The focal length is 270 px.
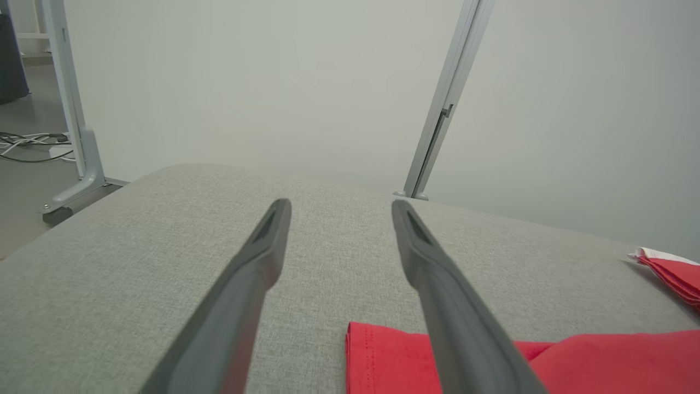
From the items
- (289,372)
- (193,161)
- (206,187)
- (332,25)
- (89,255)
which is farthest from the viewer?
(193,161)

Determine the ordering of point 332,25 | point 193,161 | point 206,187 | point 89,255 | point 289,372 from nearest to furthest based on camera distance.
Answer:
point 289,372 → point 89,255 → point 206,187 → point 332,25 → point 193,161

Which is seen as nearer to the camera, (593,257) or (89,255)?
(89,255)

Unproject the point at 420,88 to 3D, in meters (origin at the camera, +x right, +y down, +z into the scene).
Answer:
(0.182, -0.257, 0.676)

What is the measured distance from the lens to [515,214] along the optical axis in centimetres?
81.8

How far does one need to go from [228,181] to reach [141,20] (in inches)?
23.50

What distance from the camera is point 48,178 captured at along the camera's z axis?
98.2cm

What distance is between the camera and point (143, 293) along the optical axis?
0.729 feet

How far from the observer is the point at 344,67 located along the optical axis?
0.67m

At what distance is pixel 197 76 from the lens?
71.9 centimetres

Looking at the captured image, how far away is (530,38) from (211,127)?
0.86m

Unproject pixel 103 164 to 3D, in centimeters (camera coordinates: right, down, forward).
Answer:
(-83.8, -8.7, 89.3)

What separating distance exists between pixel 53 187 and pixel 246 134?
822 mm

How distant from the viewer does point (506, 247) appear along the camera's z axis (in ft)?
1.25

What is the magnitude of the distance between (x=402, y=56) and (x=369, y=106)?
0.471 ft

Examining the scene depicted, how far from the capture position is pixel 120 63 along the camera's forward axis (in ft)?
2.38

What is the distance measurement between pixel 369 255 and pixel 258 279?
25.3 cm

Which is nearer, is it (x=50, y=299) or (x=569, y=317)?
(x=50, y=299)

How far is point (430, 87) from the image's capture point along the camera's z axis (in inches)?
26.53

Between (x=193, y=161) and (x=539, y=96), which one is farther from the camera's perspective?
(x=193, y=161)

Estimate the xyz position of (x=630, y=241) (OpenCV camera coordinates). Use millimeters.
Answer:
(896, 164, 809)

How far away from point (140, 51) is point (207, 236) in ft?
2.34

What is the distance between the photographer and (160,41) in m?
0.69
